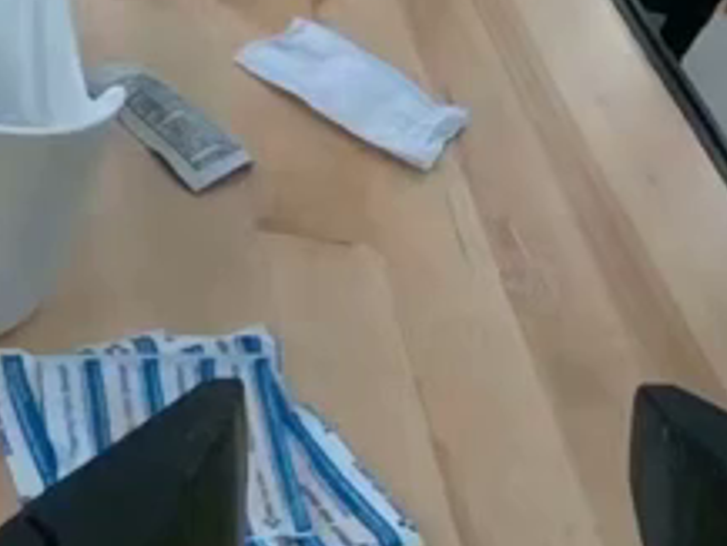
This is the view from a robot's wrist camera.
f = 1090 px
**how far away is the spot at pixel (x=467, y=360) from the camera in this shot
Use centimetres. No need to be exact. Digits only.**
35

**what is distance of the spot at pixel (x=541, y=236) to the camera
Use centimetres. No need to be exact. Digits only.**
41

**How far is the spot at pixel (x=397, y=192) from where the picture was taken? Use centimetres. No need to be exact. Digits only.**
40

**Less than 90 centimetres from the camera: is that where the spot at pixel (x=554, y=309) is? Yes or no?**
Yes

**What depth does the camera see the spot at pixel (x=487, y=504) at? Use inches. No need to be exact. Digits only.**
12

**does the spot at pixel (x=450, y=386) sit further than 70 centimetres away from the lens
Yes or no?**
No

